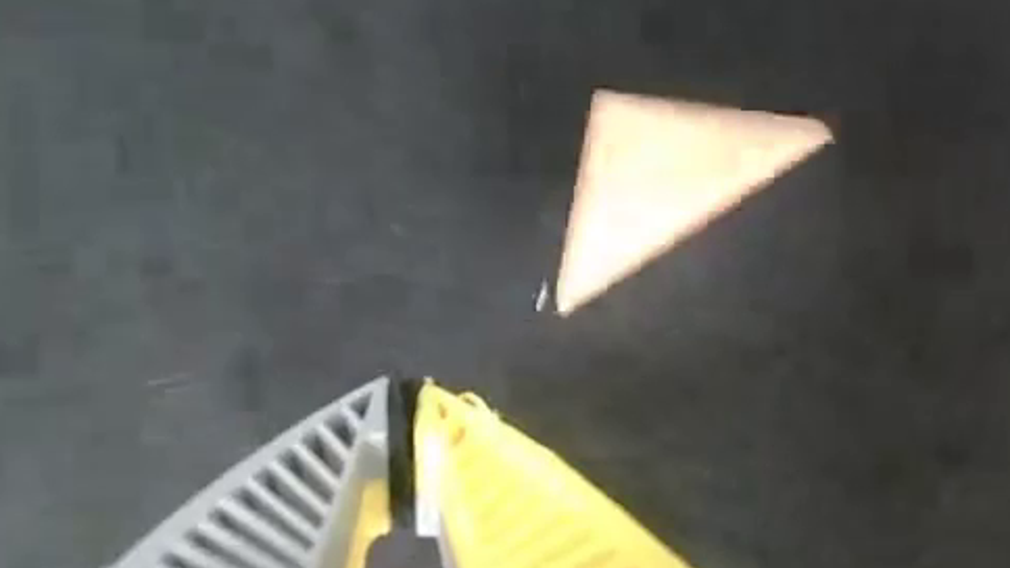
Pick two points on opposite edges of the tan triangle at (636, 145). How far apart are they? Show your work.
Real size ≈ 2.7 cm
Endpoints: (600, 90), (692, 232)
Apparent size = √((692 - 600)² + (232 - 90)²) = 169 px
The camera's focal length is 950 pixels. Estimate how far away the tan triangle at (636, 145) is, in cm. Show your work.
Distance from the camera = focal length · real size / apparent size = 950 · 2.7 / 169 = 15.2 cm
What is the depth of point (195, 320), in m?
0.152
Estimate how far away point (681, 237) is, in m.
0.147
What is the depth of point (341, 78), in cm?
13.7
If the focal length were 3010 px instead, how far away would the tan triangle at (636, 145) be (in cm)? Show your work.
Distance from the camera = focal length · real size / apparent size = 3010 · 2.7 / 169 = 48.1 cm
